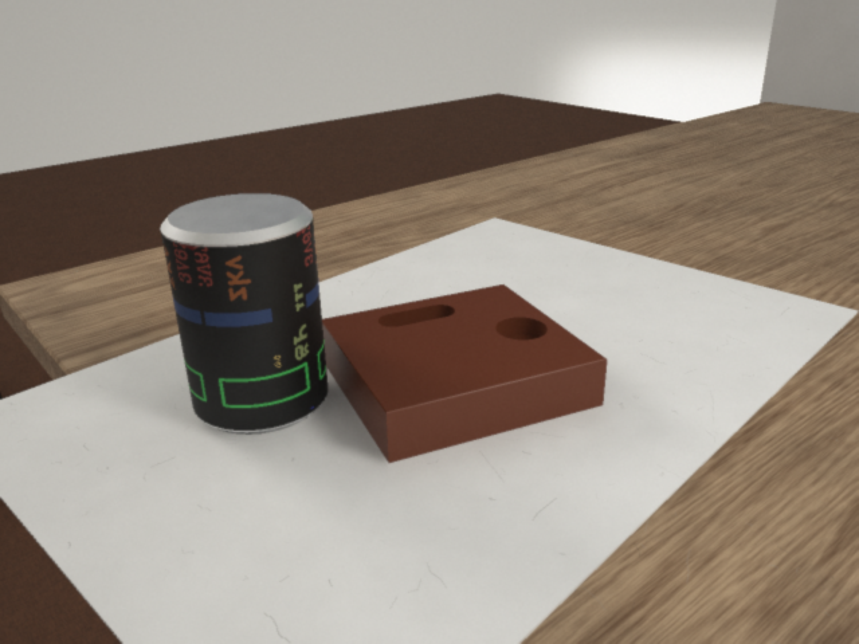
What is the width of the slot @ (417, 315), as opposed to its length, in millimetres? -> 19
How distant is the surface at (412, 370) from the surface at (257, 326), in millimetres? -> 83
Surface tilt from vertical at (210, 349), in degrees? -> 0
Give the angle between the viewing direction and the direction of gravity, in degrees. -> 64
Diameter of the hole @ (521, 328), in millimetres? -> 30
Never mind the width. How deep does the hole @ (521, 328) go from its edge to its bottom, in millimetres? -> 12
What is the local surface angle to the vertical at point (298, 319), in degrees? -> 0
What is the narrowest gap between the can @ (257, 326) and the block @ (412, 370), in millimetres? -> 7
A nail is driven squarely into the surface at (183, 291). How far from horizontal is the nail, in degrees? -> 1
